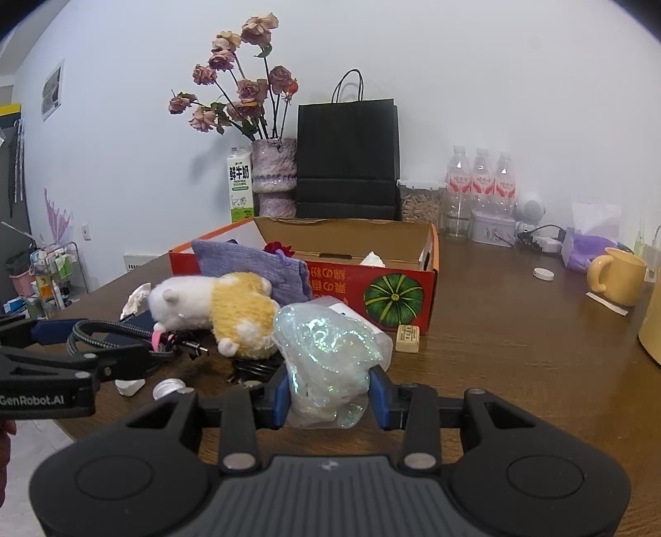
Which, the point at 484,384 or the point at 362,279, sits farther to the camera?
the point at 362,279

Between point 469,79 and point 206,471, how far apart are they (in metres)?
0.894

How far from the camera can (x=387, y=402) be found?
97 millimetres

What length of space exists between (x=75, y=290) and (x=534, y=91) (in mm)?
2427

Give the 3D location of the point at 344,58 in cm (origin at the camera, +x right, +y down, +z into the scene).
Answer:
(3.5, -66.3, 65.9)

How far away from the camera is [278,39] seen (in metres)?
0.671

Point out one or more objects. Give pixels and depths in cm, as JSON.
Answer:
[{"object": "crumpled iridescent plastic wrap", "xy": [326, 355], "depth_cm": 12.8}, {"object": "small tan block", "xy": [407, 339], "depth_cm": 28.0}]

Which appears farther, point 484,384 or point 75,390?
point 484,384

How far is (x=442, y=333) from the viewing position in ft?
1.023

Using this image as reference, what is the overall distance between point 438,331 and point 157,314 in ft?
0.933

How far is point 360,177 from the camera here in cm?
69.6

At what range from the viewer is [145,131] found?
933 mm

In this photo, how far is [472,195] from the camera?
67.0 cm

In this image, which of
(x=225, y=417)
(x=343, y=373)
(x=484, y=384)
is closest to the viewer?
(x=225, y=417)

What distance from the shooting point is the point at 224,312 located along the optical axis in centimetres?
23.2

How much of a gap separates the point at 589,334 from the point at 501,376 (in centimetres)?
18.0

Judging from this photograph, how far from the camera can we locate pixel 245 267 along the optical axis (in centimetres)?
29.5

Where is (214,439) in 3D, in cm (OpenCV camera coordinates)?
(-8.3, 10.0, 18.9)
